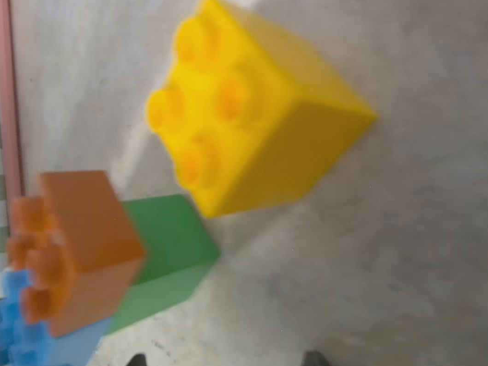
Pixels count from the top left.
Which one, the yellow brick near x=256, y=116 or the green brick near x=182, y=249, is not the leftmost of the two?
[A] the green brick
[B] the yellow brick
B
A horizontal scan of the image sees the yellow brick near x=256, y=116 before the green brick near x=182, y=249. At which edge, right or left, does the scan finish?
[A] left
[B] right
A
